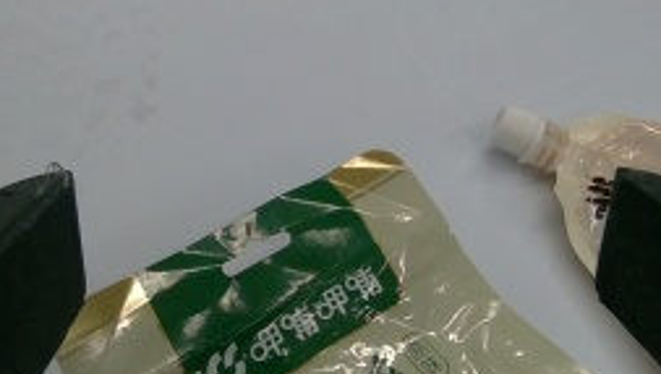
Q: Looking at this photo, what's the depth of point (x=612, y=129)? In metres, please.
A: 0.244 m, roughly.
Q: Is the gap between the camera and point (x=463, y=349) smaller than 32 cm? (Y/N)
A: Y
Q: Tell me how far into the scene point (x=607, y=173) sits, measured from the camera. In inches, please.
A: Its depth is about 9.0 in.
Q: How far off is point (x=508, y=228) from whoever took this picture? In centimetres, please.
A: I'd say 22.0 cm.
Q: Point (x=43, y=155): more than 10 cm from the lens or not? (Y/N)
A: Y
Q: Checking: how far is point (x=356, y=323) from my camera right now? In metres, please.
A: Roughly 0.189 m.
